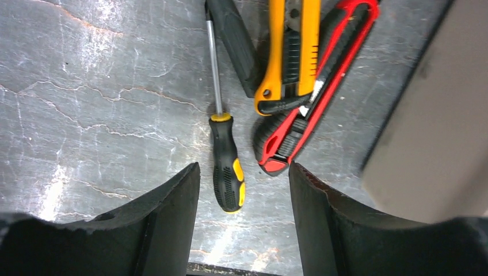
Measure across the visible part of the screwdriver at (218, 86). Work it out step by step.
Real size ≈ 14.5 cm
Opposite edges: (211, 17), (232, 213)
Apparent size = √((232 − 211)² + (213 − 17)²) = 197 px
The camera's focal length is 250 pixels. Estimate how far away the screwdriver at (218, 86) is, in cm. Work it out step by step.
Depth = focal length × real size ÷ apparent size = 250 × 14.5 ÷ 197 = 18.4 cm
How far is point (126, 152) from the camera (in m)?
0.185
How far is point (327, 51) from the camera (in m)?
0.167
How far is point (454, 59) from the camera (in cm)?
17.1
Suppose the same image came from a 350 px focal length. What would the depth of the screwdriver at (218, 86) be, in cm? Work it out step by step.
Depth = focal length × real size ÷ apparent size = 350 × 14.5 ÷ 197 = 25.8 cm
